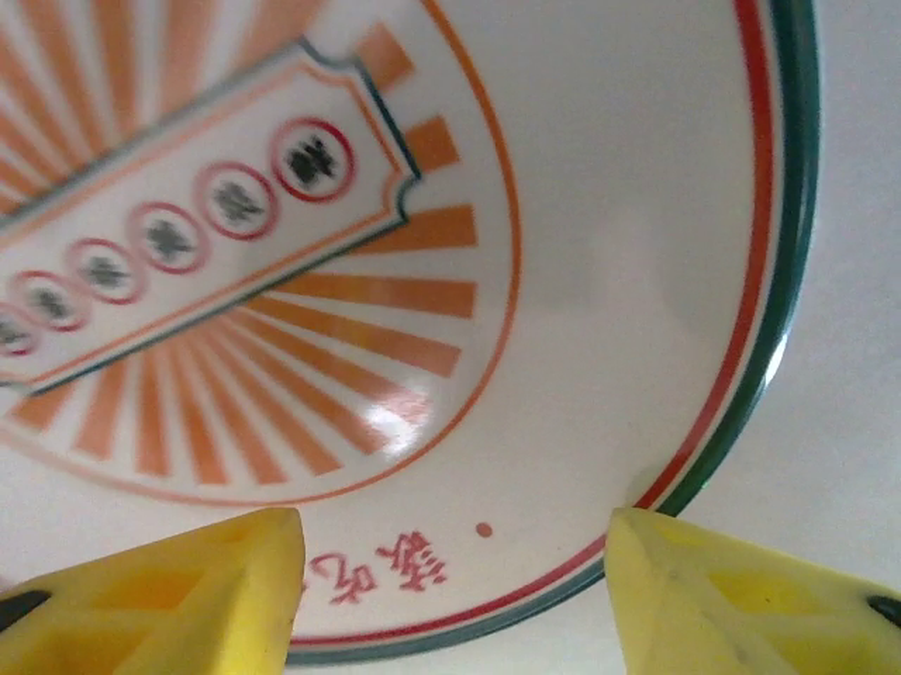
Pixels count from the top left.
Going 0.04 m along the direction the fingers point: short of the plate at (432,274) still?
no
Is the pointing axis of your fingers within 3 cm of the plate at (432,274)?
no
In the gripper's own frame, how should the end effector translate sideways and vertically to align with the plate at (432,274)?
left by 0.004 m / up by 0.040 m
